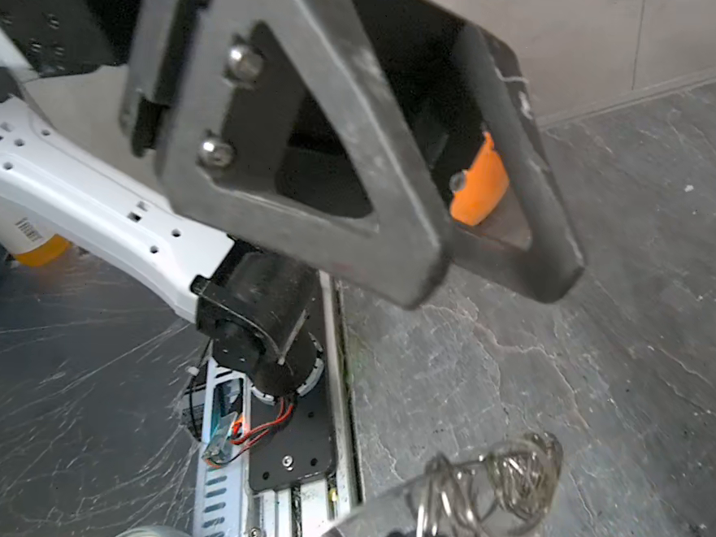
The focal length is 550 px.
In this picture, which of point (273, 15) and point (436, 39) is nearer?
point (273, 15)

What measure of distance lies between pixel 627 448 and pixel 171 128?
39.6 cm

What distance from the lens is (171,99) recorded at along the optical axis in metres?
0.141

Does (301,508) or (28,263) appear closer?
(301,508)

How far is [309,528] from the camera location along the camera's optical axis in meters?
0.431

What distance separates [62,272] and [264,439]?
369 millimetres

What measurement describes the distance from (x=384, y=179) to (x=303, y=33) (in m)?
0.032

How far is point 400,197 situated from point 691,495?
391mm

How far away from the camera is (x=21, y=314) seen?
667mm

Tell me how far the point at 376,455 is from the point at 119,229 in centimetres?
25.1

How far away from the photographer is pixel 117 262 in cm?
41.6

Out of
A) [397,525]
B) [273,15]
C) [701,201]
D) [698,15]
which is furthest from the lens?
[698,15]

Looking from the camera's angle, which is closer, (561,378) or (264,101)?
(264,101)

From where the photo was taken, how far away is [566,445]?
41.2 cm

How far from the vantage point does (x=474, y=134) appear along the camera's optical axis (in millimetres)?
168

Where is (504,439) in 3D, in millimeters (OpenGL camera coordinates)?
(118, -127, -430)

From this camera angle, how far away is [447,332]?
50.5cm

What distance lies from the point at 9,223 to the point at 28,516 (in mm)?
313

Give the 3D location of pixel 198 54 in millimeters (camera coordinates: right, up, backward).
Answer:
(-34, 45, -124)

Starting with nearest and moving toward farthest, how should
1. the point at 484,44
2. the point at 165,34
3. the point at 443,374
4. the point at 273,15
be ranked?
the point at 273,15 → the point at 165,34 → the point at 484,44 → the point at 443,374

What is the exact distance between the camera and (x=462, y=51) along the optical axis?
0.534 feet

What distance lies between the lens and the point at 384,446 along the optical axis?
45.5 centimetres

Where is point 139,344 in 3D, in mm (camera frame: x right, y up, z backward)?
(-218, -71, -593)
